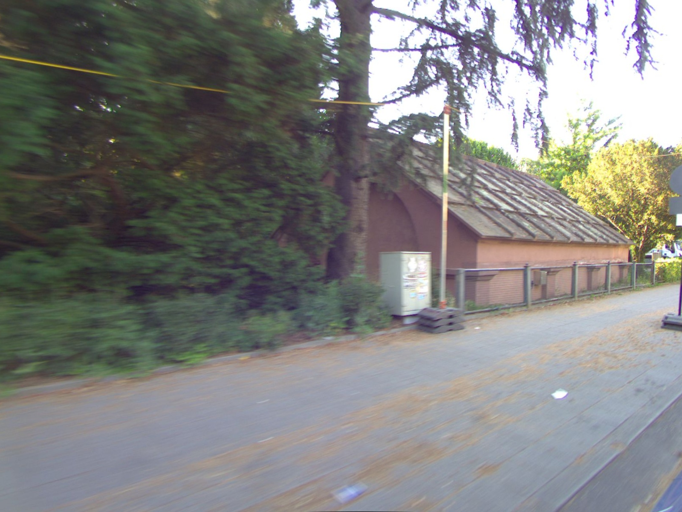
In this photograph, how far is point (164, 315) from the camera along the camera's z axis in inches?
182

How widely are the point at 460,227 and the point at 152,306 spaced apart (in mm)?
7195

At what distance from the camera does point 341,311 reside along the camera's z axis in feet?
19.8

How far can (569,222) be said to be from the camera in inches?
575

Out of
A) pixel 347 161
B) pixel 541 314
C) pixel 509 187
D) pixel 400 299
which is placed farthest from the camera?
pixel 509 187

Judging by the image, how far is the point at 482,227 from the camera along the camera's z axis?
9.70 m

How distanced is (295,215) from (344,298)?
157 centimetres

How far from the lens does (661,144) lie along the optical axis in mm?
17862

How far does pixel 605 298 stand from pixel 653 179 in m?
10.5

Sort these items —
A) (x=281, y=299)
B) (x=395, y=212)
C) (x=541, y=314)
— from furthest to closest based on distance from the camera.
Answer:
(x=395, y=212), (x=541, y=314), (x=281, y=299)

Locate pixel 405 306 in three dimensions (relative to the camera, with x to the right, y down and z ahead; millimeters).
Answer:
(1054, 795, 6880)

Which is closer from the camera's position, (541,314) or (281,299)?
(281,299)

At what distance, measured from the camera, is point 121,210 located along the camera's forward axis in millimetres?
5903

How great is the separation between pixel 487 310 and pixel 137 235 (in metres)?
6.27

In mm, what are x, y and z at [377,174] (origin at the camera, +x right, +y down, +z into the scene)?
(586, -1235, 6660)

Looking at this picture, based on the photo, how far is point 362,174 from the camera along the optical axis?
844cm

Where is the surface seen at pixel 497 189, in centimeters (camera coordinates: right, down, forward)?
(528, -217, 1403)

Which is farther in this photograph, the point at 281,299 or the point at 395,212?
the point at 395,212

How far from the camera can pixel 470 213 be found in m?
10.2

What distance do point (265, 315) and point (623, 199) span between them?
19990 millimetres

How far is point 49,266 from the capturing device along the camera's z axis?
4748 millimetres

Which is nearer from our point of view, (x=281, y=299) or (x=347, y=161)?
(x=281, y=299)

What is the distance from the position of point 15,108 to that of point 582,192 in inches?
963
